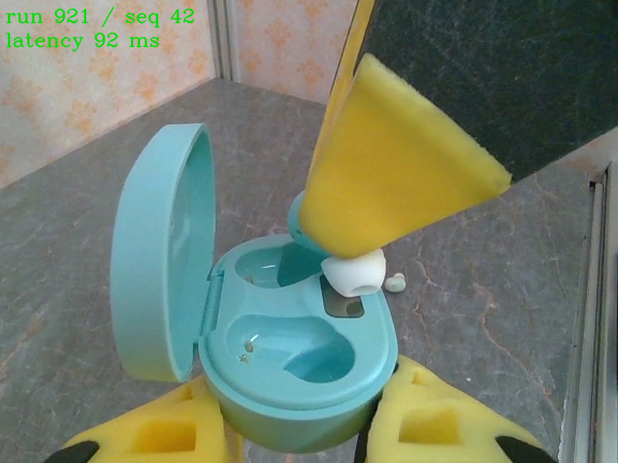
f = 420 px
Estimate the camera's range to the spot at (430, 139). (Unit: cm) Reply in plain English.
The scene depth at the spot at (430, 139) is 7.2 centimeters.
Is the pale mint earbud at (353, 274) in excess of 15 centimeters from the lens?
no
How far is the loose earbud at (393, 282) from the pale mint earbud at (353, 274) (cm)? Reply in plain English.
The actual distance between the loose earbud at (393, 282) and the pale mint earbud at (353, 274) is close to 36.3 centimeters.
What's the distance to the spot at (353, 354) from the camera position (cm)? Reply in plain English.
The camera sees the spot at (353, 354) at a depth of 7.9 centimeters.
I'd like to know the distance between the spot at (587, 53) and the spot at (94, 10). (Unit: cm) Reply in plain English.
As the crow flies, the spot at (587, 53) to the spot at (94, 10) is 73.1 centimeters.
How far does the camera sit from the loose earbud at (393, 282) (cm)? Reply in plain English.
From the lens, the loose earbud at (393, 282) is about 44.0 centimeters away.
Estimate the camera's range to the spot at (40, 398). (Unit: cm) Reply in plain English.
Seen from the camera, the spot at (40, 398) lies at a depth of 34.1 centimeters.
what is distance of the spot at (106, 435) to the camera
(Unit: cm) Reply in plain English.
From the viewpoint of this photo, the spot at (106, 435) is 6.4 centimeters away.
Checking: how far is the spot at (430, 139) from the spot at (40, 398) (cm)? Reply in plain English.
From the spot at (430, 139) to the spot at (40, 398) it is 39.6 centimeters.
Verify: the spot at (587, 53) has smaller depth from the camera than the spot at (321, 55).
yes
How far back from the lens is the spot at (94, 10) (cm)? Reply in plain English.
The spot at (94, 10) is at a depth of 61.9 centimeters.
